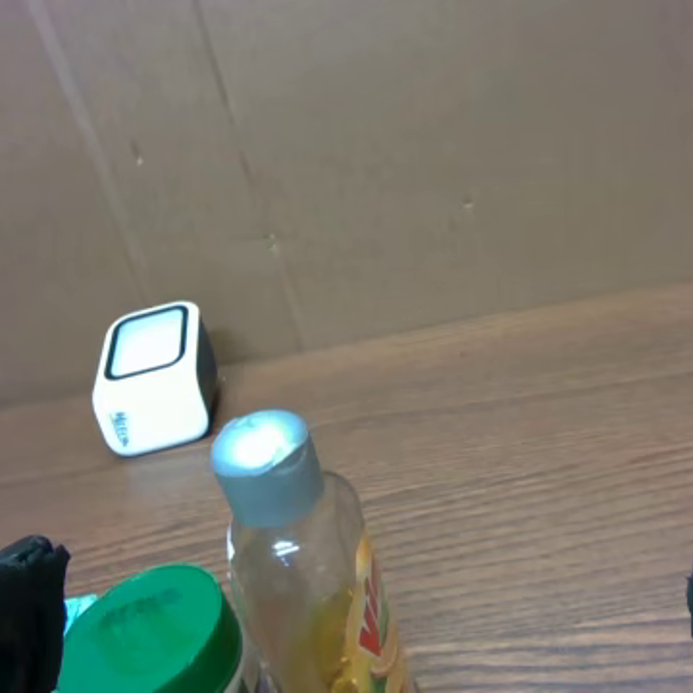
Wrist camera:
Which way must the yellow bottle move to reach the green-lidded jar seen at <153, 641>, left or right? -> left
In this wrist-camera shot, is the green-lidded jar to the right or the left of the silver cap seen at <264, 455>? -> left
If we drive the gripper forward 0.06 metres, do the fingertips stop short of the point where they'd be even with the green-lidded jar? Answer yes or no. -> yes
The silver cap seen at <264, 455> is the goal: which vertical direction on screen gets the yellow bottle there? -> up
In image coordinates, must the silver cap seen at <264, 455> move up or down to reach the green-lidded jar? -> down
